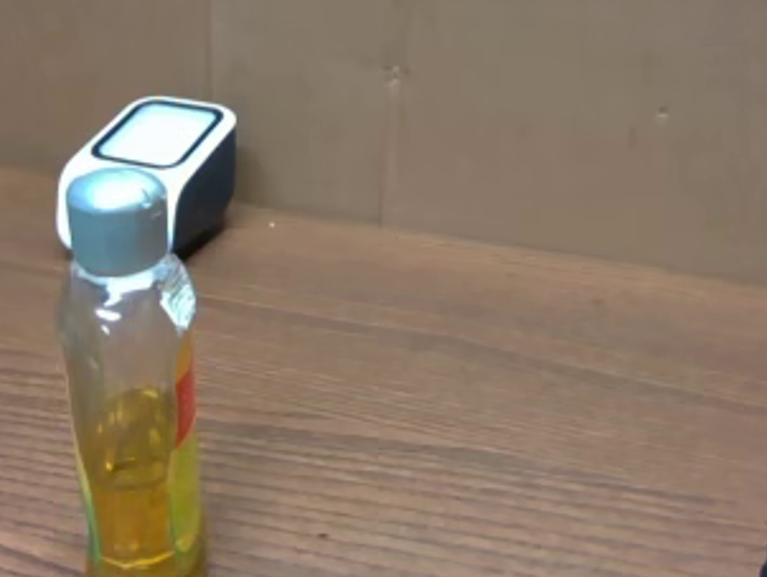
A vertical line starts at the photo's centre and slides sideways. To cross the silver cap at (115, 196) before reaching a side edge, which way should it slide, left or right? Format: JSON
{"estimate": "left"}
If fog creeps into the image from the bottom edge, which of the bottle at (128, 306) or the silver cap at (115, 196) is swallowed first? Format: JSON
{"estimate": "the bottle"}
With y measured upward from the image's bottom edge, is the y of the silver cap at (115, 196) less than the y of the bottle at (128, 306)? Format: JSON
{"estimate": "no"}
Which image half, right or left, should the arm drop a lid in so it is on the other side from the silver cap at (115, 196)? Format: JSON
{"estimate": "right"}
